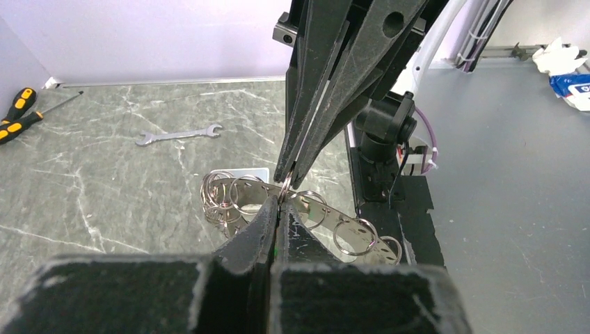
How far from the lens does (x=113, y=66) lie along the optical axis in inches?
28.67

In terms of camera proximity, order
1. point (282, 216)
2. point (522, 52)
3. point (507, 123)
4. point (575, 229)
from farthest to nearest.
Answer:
point (522, 52), point (507, 123), point (575, 229), point (282, 216)

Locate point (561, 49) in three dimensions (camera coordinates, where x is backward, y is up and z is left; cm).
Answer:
(-68.1, 27.5, -61.3)

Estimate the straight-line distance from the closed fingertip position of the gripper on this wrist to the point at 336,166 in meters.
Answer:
0.410

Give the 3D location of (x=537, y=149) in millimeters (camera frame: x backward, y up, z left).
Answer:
(-554, 35, -454)

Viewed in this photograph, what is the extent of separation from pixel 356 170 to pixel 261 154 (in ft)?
0.586

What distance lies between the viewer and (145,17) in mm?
632

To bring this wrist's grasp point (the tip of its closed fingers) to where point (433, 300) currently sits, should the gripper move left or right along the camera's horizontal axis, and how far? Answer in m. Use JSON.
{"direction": "right", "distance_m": 0.021}

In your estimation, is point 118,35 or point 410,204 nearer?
point 410,204

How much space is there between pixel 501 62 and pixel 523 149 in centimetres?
27.7

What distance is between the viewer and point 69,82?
29.72 inches

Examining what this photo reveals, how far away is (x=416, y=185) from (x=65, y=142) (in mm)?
688

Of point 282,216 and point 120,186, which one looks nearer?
point 282,216

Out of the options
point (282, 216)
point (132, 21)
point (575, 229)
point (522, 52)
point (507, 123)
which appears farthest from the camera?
point (522, 52)

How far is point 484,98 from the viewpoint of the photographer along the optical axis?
0.639 m

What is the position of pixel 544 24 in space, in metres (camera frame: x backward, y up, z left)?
(-0.698, 0.340, -0.588)

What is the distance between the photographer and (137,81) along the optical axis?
754 millimetres

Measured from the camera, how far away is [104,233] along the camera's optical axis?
485 mm

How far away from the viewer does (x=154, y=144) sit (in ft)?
1.952

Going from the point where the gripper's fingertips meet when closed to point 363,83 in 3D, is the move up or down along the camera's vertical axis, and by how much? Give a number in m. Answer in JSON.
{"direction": "up", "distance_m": 0.059}

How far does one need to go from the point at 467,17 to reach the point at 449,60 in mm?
98

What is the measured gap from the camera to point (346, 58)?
0.410ft

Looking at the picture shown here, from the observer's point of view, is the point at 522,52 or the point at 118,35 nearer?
the point at 118,35

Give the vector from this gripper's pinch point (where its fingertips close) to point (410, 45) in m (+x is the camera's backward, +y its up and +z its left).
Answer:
(-0.001, 0.080, -0.064)

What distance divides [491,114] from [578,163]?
0.166 metres

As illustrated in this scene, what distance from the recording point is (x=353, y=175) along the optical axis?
53.1 centimetres

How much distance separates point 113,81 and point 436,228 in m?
0.794
